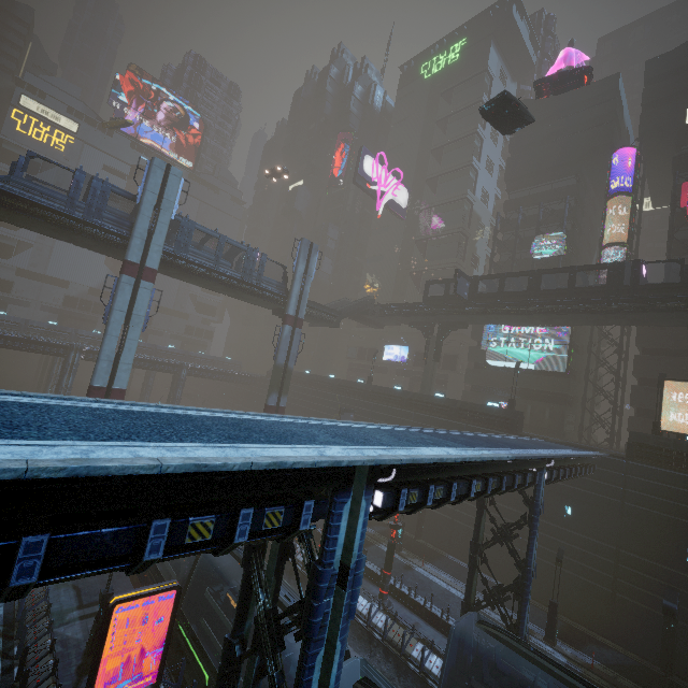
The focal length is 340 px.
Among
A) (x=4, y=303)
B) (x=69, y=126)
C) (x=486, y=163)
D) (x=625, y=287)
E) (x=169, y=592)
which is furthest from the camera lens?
(x=69, y=126)

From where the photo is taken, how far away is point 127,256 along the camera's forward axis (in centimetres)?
2444

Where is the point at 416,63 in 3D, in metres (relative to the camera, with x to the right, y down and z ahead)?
(15.37, -59.32, 72.88)

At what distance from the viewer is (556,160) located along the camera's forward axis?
142ft

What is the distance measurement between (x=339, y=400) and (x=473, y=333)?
20066mm

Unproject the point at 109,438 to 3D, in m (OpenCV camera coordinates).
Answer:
(-3.38, 1.35, 4.95)

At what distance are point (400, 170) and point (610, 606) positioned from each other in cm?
6414

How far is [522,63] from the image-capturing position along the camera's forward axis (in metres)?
65.8

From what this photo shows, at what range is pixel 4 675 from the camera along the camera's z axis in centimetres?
1335

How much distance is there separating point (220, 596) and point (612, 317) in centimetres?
3397

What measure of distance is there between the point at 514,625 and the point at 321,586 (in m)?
15.8

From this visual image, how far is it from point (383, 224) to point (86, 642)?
6864 cm

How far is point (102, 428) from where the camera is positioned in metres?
5.41

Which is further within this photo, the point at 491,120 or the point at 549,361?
the point at 549,361

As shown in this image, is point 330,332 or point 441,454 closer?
point 441,454

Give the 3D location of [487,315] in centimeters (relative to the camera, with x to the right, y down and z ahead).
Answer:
(1482, -294, 3553)

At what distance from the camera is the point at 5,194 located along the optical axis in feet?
69.0

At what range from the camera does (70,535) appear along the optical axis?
4.19 metres

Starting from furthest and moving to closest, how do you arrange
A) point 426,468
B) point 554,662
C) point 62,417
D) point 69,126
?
1. point 69,126
2. point 554,662
3. point 426,468
4. point 62,417

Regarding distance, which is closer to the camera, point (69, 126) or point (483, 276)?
point (483, 276)

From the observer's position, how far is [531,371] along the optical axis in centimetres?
3962

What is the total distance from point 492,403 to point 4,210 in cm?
4063

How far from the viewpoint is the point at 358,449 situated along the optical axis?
25.6 ft
